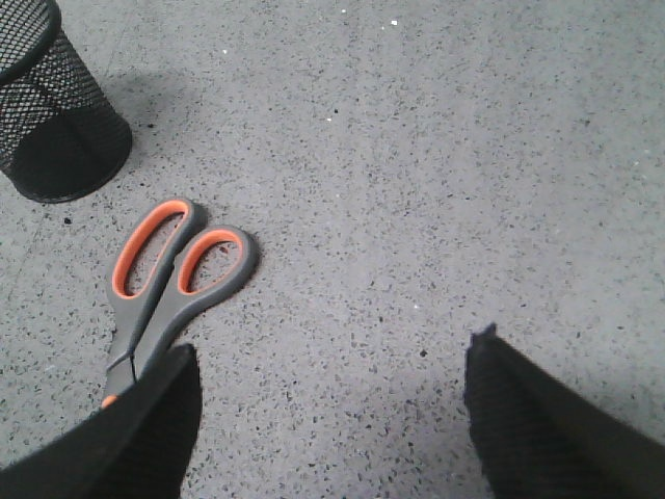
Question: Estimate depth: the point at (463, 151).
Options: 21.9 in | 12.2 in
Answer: 12.2 in

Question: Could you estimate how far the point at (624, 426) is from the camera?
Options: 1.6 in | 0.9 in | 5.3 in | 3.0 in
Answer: 3.0 in

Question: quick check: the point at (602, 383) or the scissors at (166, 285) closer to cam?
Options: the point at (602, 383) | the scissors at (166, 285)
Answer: the point at (602, 383)

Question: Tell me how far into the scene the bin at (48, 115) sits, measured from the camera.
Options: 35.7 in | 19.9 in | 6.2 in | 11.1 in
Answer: 11.1 in

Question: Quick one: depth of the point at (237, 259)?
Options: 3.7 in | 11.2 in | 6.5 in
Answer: 11.2 in

